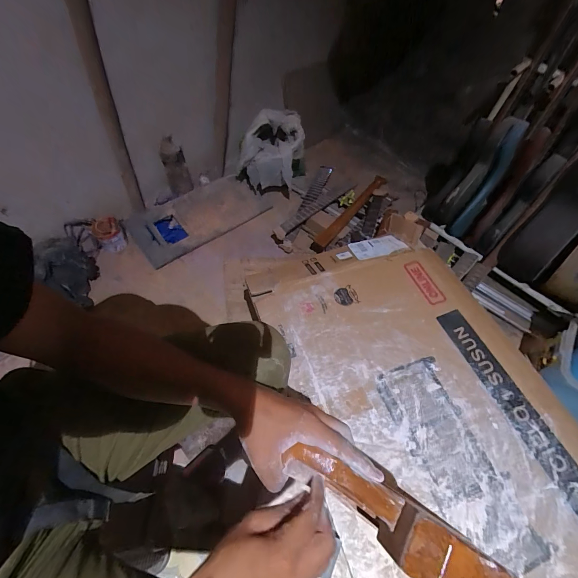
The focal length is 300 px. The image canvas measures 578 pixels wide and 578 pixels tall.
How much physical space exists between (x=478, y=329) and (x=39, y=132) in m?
1.44

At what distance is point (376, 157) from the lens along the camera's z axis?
1576mm

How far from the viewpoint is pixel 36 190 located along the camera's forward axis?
3.699ft

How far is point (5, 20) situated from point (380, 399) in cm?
122.6

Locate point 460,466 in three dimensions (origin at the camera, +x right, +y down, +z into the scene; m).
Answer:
(0.322, 0.332, 0.563)

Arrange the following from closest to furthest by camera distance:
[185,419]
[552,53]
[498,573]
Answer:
[498,573], [185,419], [552,53]

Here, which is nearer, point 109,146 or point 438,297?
point 438,297

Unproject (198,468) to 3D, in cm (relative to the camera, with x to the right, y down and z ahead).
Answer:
(-26.8, 53.2, 89.1)

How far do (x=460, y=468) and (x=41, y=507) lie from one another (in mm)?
644

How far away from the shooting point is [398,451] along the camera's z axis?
22.59 inches

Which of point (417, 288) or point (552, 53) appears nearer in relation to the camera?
point (417, 288)

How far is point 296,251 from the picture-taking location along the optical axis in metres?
1.35

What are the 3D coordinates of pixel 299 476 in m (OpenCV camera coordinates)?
(0.011, 0.203, 0.326)

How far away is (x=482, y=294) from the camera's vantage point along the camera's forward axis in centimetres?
126.5

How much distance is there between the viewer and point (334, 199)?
1.42 m

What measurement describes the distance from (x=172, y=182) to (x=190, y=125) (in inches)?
14.76

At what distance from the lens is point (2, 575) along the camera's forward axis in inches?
12.18

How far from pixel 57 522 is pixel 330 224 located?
4.229ft

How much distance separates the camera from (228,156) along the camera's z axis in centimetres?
147.4

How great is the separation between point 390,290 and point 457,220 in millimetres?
744

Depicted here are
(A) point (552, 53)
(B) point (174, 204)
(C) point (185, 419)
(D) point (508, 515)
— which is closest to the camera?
(C) point (185, 419)

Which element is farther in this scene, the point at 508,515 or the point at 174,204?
the point at 174,204

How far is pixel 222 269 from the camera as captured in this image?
126.8cm
